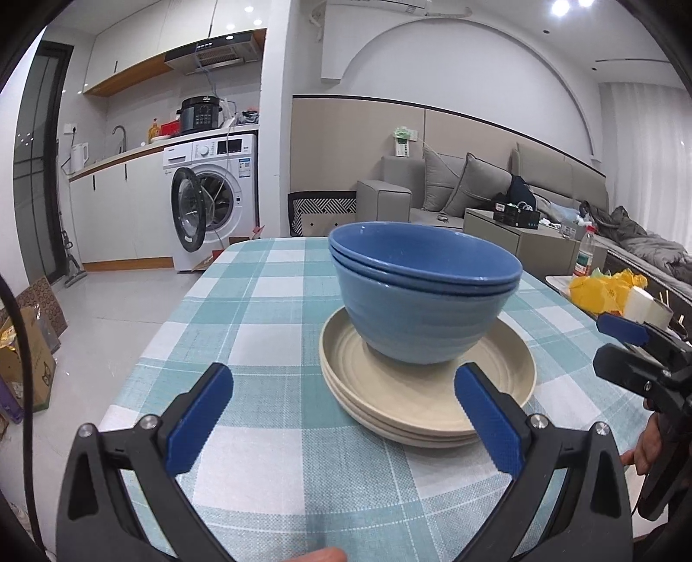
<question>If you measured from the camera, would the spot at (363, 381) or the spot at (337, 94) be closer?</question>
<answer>The spot at (363, 381).</answer>
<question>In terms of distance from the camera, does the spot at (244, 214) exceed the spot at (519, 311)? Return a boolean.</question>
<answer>True</answer>
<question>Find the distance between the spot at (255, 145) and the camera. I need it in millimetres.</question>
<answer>About 1298 mm.</answer>
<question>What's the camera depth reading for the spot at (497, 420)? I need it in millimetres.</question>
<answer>About 72 mm.</answer>
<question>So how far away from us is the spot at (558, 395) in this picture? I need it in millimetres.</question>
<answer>About 193 mm.</answer>
